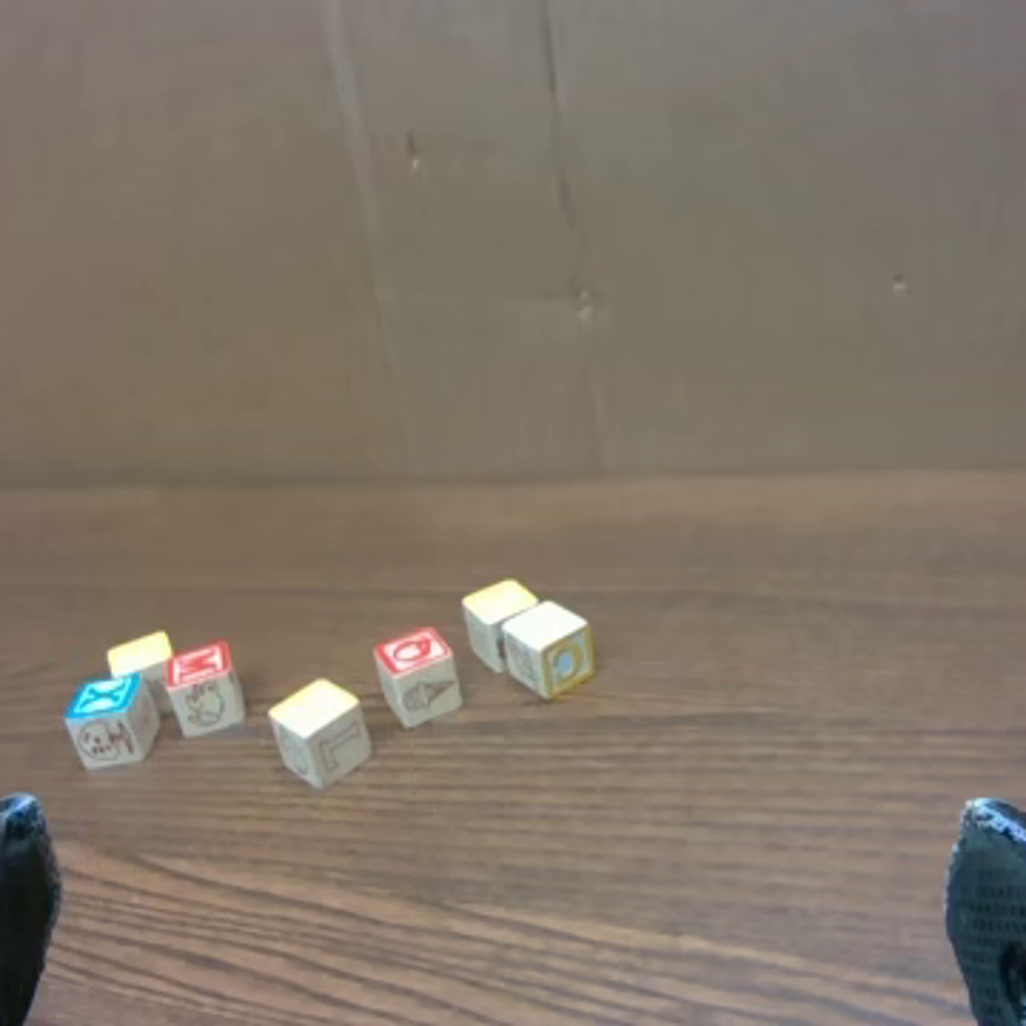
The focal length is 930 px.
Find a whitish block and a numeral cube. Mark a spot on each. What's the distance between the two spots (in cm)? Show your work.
Whitish block: at (494, 602), depth ≈ 45.5 cm
Numeral cube: at (115, 716), depth ≈ 42.3 cm
Gap across the image ≈ 18.1 cm
Depth gap = 45.5 − 42.3 = 3.2 cm
Total distance = √(gap across the image² + depth gap²) = √(18.1² + 3.2²) = 18.4 cm
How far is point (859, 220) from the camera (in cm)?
53.5
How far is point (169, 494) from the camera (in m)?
0.765
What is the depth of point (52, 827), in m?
0.401
